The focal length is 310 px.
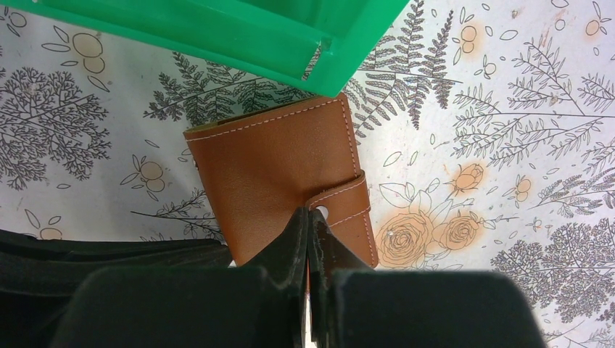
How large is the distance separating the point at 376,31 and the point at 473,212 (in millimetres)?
157

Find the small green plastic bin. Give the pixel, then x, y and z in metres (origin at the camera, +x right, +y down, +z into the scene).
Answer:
(217, 28), at (-0.031, -0.050, 0.105)

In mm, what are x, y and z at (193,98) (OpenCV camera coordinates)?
(-55, -37, 147)

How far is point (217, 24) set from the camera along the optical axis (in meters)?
0.104

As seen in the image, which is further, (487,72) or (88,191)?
(487,72)

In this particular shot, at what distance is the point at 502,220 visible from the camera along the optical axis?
0.701 ft

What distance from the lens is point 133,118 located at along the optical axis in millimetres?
145

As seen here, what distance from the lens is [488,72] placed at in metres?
0.173

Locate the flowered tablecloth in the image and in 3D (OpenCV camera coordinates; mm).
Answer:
(508, 109), at (117, -40, 184)

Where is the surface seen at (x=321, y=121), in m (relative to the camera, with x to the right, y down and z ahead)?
(0.005, -0.026, 0.145)

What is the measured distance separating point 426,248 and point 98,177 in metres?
0.195

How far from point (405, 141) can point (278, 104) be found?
7.4cm

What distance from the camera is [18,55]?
12.8 centimetres

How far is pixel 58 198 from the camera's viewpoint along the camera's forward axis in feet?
0.494

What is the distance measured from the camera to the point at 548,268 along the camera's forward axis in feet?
0.791

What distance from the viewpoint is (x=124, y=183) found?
0.155 metres

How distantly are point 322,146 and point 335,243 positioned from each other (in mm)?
61

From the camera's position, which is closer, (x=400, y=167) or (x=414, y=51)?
(x=414, y=51)

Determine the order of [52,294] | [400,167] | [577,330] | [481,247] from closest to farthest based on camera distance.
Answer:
[52,294] < [400,167] < [481,247] < [577,330]
